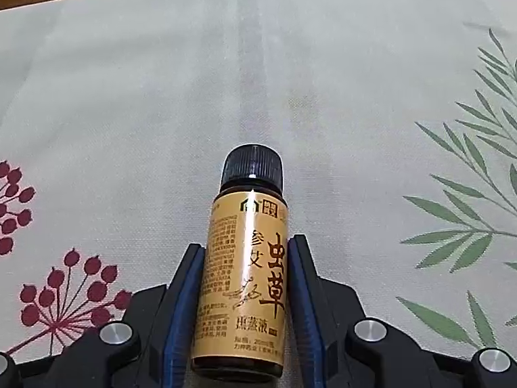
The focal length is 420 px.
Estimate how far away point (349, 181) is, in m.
0.149
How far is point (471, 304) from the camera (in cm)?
11.4
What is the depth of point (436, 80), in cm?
18.7
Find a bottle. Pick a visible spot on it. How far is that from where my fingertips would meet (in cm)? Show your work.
Where the fingertips would meet: pixel (241, 259), depth ≈ 13.1 cm
Bottle: pixel (241, 299), depth ≈ 9.6 cm
Ahead = object depth − fingertip depth = 9.6 − 13.1 = -3.5 cm
Right of the fingertips ≈ 0.0 cm
Down from the fingertips ≈ 0.1 cm
Total distance = √(ahead² + right² + down²) = √((-3.5)² + 0.0² + 0.1²) = 3.5 cm
